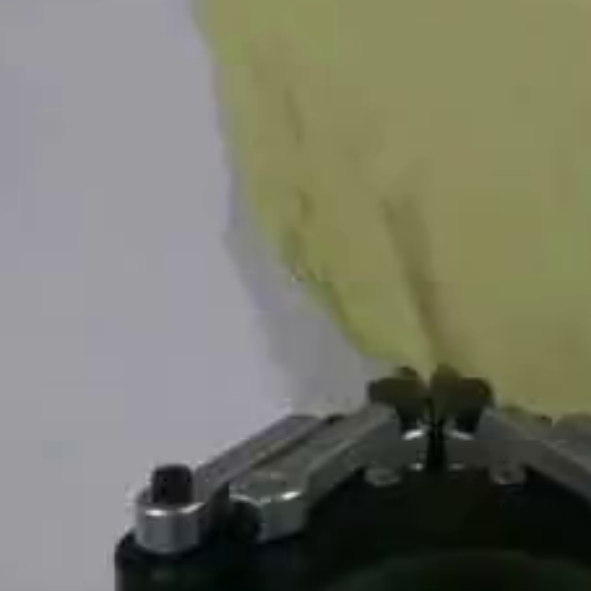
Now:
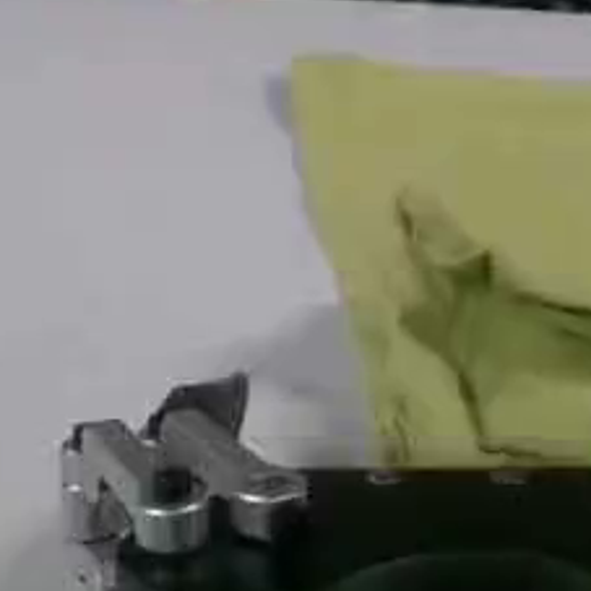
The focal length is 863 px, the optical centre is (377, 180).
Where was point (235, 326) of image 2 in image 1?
[99, 102]
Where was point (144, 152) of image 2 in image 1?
out of view
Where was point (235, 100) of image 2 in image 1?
out of view
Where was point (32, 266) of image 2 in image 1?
out of view
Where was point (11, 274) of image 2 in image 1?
out of view
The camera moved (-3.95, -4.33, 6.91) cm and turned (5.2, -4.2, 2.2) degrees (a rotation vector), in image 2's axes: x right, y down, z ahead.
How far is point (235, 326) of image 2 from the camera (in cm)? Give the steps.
In image 1: (99, 102)
Lens distortion: small
With the camera's turn undone = (99, 102) rotated by (-5.2, 4.2, -2.2) degrees = (167, 191)
Parallax in y = 191 - 326 = -135 px
Pixels from centre = 191 - 180 = 11 px
Depth = (focal length * move down - pixels from centre * move ahead) / parallax = (863 * (-4.33) - 11 * 6.91) / (-135) = (-3736.79 - 76.01) / (-135) = -3812.8 / (-135) = 28.2 cm
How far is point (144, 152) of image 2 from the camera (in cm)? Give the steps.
In image 1: out of view, so can't triangulate
Depth ~ 37.4 cm
